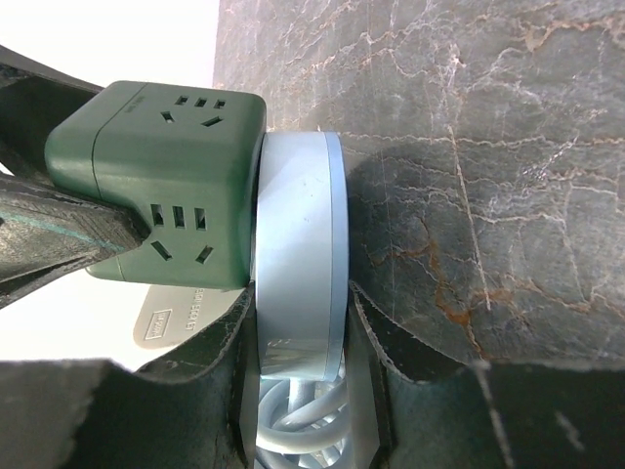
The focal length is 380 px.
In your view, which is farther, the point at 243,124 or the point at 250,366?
the point at 243,124

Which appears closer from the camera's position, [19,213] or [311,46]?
[19,213]

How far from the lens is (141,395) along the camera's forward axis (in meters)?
0.04

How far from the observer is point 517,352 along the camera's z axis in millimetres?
104

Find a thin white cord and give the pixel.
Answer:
(302, 419)

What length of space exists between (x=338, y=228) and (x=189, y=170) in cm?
4.5

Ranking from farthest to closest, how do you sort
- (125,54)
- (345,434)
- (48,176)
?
(125,54), (48,176), (345,434)

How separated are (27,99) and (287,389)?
149 mm

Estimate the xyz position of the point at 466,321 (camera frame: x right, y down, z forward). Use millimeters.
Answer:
(49, 27, 120)

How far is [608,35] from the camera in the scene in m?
0.08

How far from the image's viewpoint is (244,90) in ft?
1.17

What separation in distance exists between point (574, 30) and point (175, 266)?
12.7 centimetres

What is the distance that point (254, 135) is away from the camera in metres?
0.12

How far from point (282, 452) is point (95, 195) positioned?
0.346ft

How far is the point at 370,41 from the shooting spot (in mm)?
168

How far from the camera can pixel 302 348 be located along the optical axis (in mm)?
119

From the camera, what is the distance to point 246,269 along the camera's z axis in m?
0.13

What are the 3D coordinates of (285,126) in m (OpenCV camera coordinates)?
(-0.017, -0.075, 0.262)
